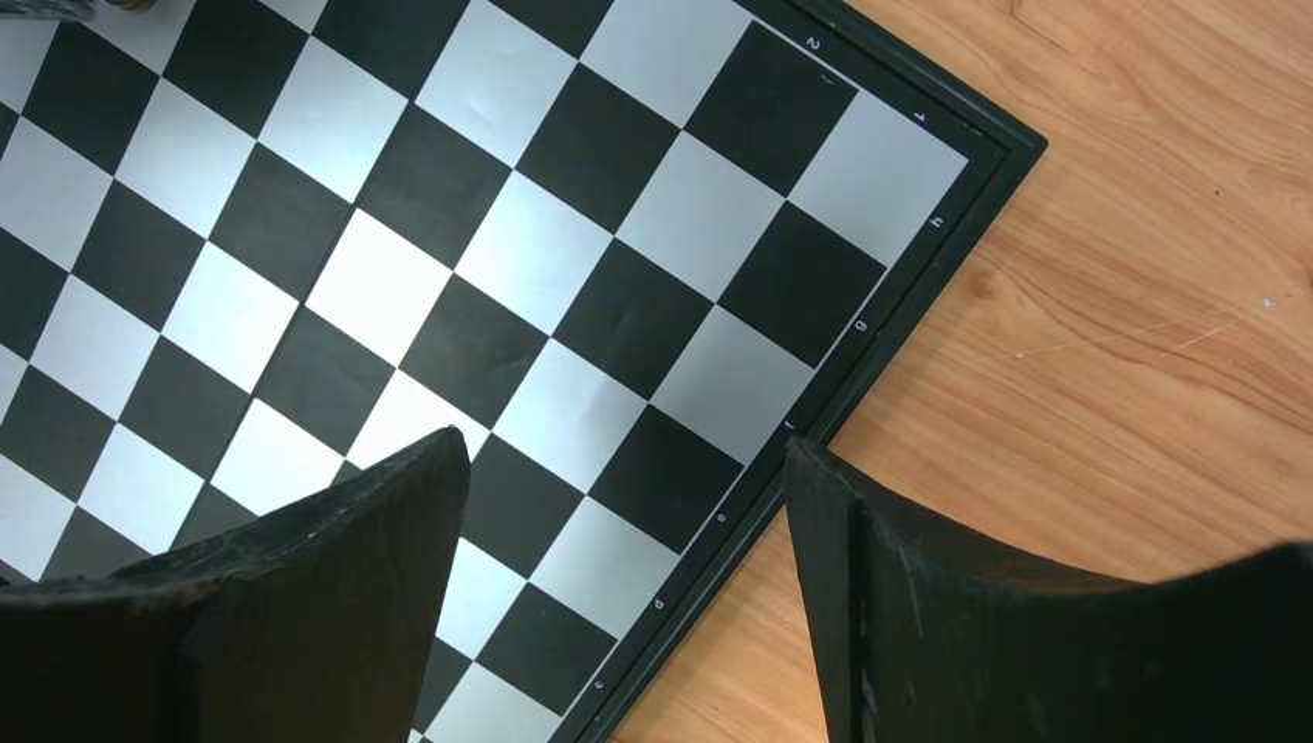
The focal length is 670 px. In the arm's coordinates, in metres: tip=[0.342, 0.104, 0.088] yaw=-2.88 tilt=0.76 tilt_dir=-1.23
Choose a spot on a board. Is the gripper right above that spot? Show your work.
Board: pixel (991, 155)
Where the gripper would land: (644, 407)
Error right in the picture ≈ 0.097 m
Error up in the picture ≈ 0.071 m
Picture right, in the arm's axes = (cos(yaw), sin(yaw)) = (cos(-2.88), sin(-2.88)) = (-0.966, -0.259)
Picture up, in the arm's axes = (-sin(yaw), cos(yaw)) = (0.259, -0.966)
Move = error right * picture right + error up * picture up = 0.097 * (-0.966, -0.259) + 0.071 * (0.259, -0.966) = (-0.075, -0.094) m
Goal = tip + move = (0.342, 0.104) + (-0.075, -0.094) = (0.267, 0.010) m
Distance to move = sqrt((-0.075)^2 + (-0.094)^2) = 0.120 m
Lined up (within 0.02 m)? 0.120 >= 0.02, so no
